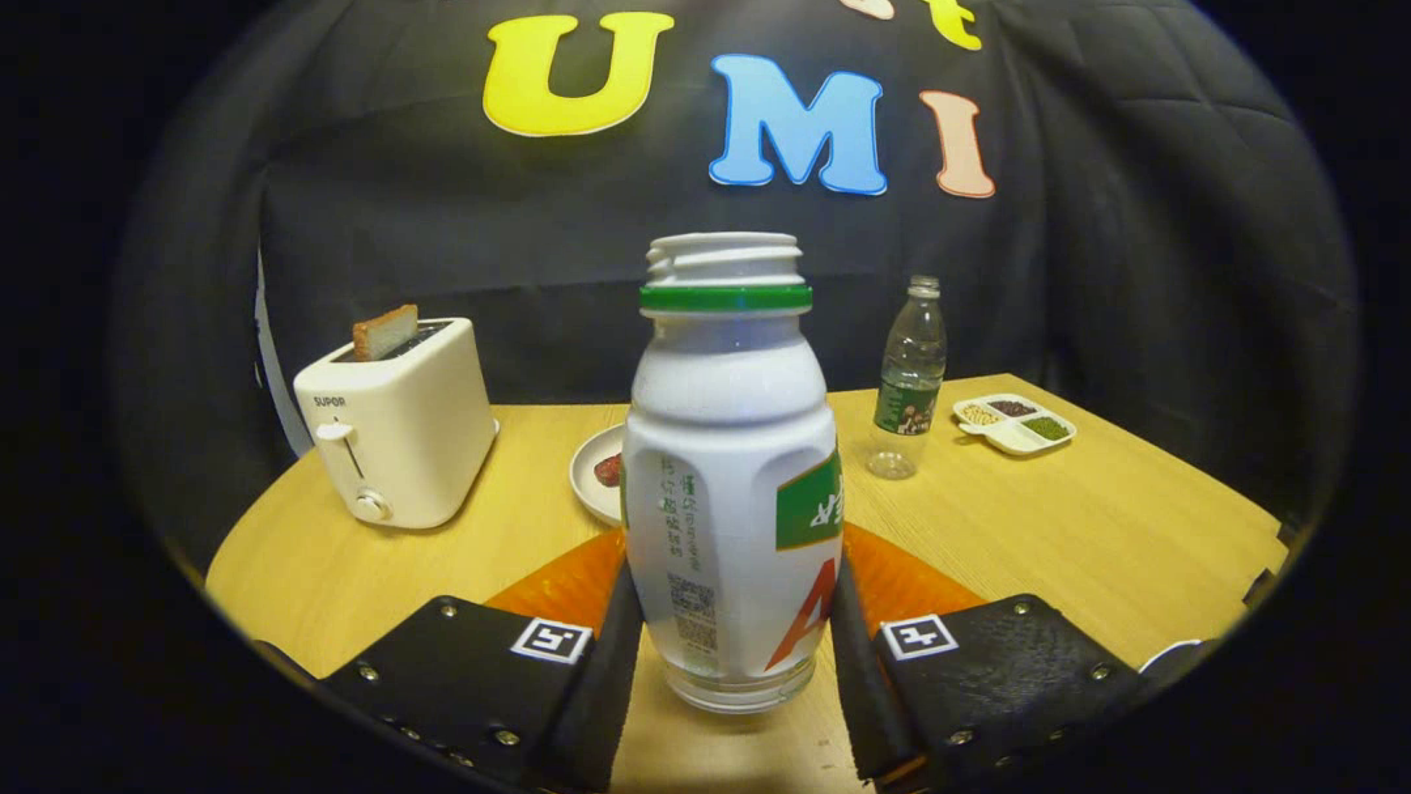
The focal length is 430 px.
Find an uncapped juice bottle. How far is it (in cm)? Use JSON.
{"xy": [730, 482], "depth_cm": 8.0}
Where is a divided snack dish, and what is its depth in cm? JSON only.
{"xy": [1015, 424], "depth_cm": 48.1}
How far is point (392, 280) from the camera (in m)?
0.471
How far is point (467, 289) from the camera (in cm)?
52.0
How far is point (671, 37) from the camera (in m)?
0.526
